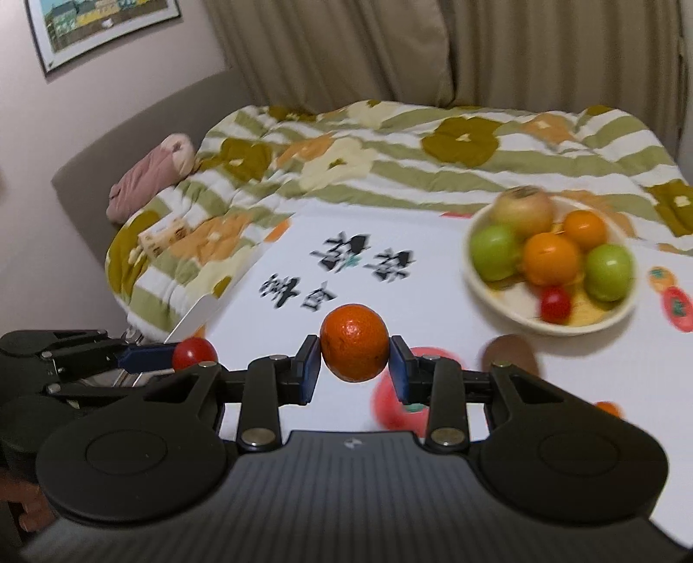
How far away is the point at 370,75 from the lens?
48.30 inches

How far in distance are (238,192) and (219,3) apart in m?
1.165

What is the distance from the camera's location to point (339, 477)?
0.046 metres

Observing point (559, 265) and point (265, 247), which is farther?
point (265, 247)

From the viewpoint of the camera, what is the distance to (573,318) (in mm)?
245

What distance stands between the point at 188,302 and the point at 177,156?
568 mm

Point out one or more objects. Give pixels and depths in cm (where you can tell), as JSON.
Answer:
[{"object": "tomato", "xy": [194, 352], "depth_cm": 17.2}, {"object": "brown kiwi", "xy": [511, 353], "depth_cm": 21.5}, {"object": "bowl", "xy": [481, 284]}, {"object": "orange mandarin", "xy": [354, 349], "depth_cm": 12.7}]

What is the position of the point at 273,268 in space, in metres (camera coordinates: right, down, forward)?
(-0.099, 0.003, 0.406)

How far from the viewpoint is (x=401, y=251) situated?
0.376 metres

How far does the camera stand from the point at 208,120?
1.301 metres

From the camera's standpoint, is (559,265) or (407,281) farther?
(407,281)

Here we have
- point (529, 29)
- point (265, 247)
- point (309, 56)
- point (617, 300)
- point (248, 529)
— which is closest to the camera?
point (248, 529)

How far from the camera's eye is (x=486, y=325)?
276mm

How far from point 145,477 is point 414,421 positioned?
226 mm

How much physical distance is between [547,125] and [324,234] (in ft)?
3.075

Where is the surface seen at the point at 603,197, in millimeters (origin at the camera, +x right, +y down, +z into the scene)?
(597, -162, 578)

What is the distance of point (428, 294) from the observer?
1.050ft

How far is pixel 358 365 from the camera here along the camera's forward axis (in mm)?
127
